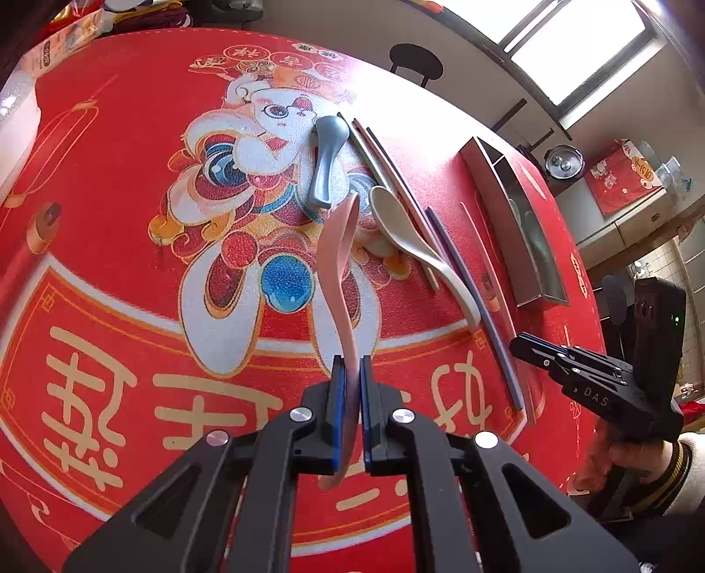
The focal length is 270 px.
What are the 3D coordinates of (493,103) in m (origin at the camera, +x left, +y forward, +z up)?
(-0.776, 1.051, 1.030)

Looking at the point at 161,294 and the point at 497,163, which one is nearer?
the point at 161,294

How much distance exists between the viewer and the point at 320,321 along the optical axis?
0.169 metres

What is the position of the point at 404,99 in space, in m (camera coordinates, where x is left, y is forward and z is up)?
(-0.093, 0.376, 0.334)

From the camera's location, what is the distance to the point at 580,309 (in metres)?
0.397

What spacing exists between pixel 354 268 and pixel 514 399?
20.1 centimetres

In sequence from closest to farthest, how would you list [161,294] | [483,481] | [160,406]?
[483,481]
[160,406]
[161,294]

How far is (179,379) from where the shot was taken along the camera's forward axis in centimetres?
12.0

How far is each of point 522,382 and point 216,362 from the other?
0.281 metres

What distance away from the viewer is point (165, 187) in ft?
0.499

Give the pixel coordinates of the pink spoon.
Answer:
(339, 273)

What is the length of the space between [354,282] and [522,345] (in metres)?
0.151

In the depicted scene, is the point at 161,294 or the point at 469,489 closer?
the point at 469,489

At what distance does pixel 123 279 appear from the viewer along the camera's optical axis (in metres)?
0.121

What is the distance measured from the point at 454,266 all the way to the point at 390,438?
0.207 metres

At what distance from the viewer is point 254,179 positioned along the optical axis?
0.187 m

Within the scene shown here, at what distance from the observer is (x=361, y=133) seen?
0.270 metres

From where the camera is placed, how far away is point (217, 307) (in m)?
0.144
